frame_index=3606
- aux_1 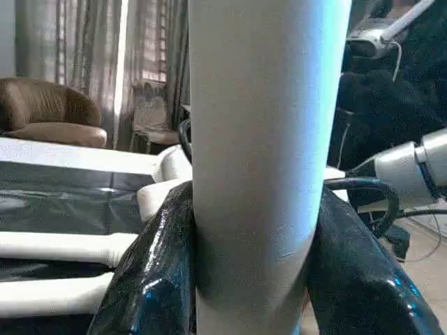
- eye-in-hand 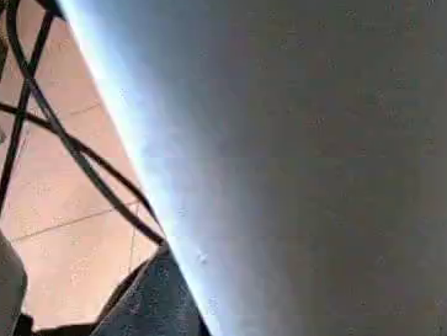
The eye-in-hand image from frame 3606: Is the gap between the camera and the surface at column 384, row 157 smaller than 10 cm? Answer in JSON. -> {"answer": true}
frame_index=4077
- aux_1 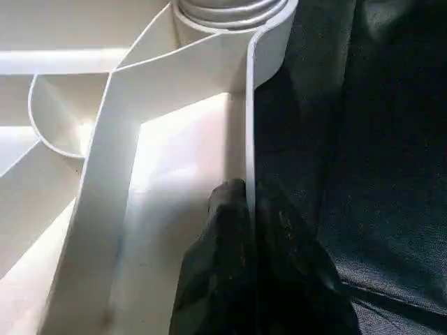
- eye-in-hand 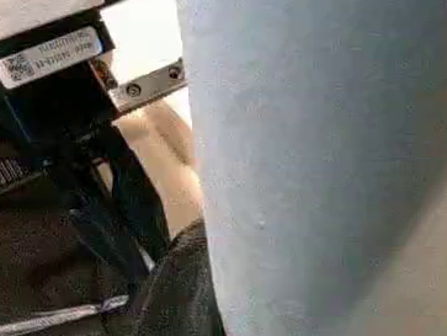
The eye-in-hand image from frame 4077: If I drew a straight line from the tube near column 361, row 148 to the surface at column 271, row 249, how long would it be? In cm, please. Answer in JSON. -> {"answer_cm": 1.7}
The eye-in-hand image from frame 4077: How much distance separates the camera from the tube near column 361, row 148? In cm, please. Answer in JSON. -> {"answer_cm": 4.5}
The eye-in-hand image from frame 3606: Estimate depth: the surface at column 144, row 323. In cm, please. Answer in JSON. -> {"answer_cm": 7.0}
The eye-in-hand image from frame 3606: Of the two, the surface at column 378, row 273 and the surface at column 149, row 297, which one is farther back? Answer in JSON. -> {"answer": "surface at column 149, row 297"}
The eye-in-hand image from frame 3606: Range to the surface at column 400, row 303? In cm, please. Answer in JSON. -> {"answer_cm": 5.8}
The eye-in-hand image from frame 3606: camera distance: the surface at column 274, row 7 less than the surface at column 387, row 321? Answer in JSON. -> {"answer": true}
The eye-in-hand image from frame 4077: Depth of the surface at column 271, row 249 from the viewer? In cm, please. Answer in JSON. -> {"answer_cm": 5.6}
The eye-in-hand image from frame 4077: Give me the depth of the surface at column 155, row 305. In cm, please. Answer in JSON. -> {"answer_cm": 7.3}
